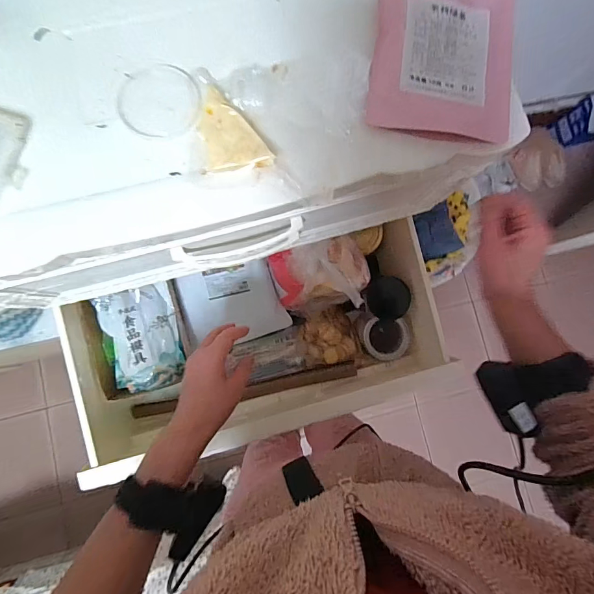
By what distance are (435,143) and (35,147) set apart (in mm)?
345

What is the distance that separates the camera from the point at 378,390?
63.7 cm

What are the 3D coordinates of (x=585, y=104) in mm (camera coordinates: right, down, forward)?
(961, -643, 1212)

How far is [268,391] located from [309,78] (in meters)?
0.542

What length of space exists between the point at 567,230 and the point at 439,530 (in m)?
1.596

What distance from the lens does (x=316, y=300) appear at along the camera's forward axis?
646 mm

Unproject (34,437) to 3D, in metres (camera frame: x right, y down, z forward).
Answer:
(-0.860, 0.457, 1.297)

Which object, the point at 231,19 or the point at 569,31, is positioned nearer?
the point at 231,19

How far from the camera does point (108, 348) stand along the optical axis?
61.6cm

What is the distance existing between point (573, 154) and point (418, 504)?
1.504 metres

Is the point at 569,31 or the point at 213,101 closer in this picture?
the point at 213,101

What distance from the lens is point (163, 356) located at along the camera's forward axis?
1.938 feet

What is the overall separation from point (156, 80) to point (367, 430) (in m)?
0.623

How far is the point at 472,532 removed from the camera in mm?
253

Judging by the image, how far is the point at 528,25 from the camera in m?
1.034

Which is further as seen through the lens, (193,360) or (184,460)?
(193,360)

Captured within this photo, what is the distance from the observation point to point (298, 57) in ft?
1.089

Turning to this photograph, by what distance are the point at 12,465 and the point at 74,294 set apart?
1158 millimetres

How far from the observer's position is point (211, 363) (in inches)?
16.72

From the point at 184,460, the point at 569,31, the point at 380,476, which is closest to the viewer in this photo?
the point at 184,460

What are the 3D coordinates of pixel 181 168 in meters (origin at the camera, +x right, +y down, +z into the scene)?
(-0.099, -0.111, 0.322)

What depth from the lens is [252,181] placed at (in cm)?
32.3

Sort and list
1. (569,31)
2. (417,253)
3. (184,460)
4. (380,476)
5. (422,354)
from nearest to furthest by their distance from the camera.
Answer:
(184,460) → (380,476) → (417,253) → (422,354) → (569,31)
